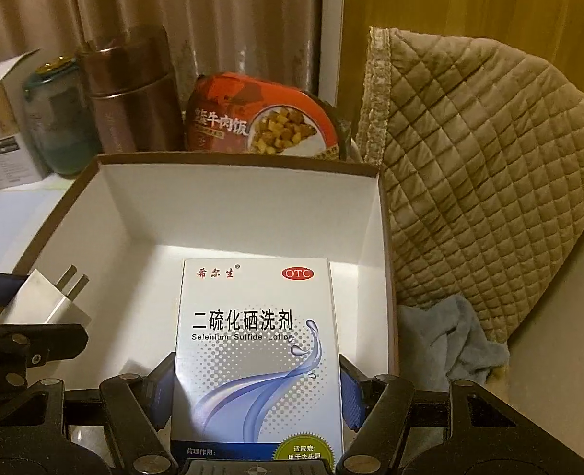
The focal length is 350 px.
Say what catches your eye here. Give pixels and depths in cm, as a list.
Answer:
- blue cloth (454, 341): 49.7 cm
- charger (52, 301): 14.6 cm
- quilted cushion (478, 173): 43.3 cm
- white-and-blue medicine carton (258, 356): 11.7 cm

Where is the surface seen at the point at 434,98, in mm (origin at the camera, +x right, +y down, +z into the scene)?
(172, -168, 386)

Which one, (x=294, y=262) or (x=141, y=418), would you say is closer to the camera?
(x=141, y=418)

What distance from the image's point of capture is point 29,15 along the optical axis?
3.224ft

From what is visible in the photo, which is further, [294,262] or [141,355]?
[141,355]

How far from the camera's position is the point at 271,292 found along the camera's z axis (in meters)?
0.131

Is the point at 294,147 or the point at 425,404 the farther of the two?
the point at 294,147

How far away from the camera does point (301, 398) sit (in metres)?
0.110

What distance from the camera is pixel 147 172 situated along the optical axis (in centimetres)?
29.0

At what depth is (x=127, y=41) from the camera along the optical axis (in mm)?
315

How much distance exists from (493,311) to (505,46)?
459 mm

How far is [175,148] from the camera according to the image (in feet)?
1.367

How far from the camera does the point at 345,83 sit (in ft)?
1.450

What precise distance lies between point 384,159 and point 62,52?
1.440m

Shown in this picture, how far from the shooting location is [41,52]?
1.357ft

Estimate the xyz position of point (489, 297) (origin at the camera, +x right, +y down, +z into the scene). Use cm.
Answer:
(35.7, 9.7, 57.2)

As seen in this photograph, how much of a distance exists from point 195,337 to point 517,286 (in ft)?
1.987

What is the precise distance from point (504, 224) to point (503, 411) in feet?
1.631
